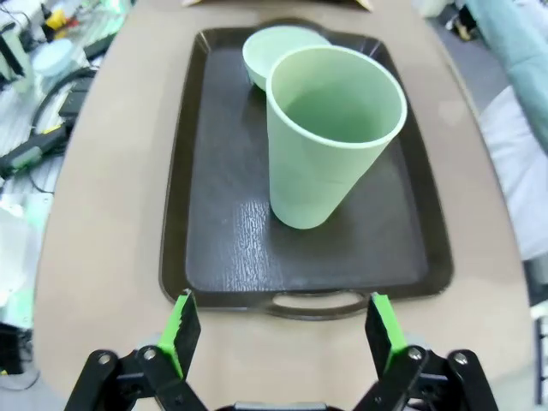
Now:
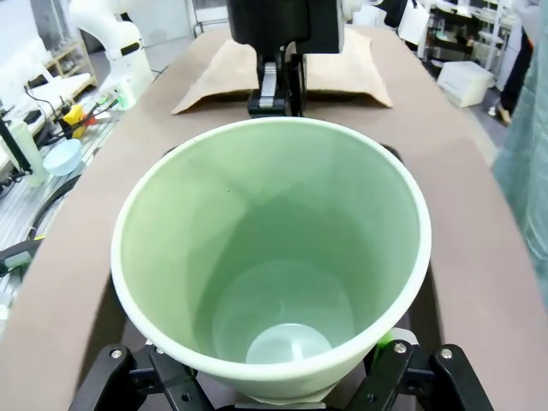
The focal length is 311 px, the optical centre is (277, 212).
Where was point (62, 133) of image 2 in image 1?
[43, 38]
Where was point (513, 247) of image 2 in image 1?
[466, 122]
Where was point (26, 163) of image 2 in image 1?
[19, 68]
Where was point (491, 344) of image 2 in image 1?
[454, 180]
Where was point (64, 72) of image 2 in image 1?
out of view
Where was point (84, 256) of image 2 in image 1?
[131, 123]
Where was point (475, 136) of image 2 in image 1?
[431, 45]
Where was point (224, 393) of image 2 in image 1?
hidden
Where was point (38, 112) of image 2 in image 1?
[13, 24]
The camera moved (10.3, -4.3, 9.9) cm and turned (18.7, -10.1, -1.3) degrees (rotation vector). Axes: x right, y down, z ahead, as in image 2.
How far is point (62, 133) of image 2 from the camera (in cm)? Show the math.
Same point in image 1: (43, 38)
Lens distortion: too large to triangulate
Depth ≈ 74.3 cm
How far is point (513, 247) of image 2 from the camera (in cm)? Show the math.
Same point in image 1: (466, 122)
Lens distortion: too large to triangulate
Depth ≈ 27.2 cm
